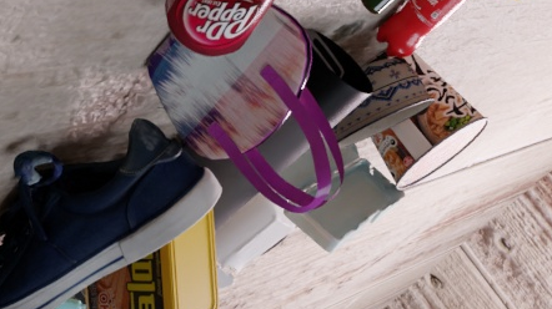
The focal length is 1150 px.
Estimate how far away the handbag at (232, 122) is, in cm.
86.4
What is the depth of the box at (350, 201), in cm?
119.6
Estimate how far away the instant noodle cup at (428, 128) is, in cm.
124.9
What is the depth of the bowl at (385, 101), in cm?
114.6
